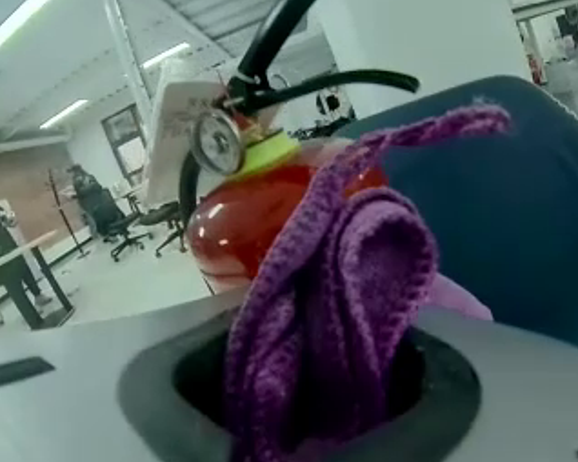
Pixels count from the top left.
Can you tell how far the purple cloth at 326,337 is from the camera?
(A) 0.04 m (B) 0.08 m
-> (B) 0.08 m
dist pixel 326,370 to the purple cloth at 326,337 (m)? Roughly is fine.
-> 0.01 m
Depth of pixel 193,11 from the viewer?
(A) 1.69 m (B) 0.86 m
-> (B) 0.86 m
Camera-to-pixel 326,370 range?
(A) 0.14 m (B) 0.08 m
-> (B) 0.08 m
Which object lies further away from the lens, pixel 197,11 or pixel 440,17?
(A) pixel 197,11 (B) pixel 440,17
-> (A) pixel 197,11
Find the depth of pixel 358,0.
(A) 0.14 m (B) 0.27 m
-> (B) 0.27 m
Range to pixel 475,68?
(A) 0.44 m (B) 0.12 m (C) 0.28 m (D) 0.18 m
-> (C) 0.28 m
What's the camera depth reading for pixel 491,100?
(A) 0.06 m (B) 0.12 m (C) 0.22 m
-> (C) 0.22 m
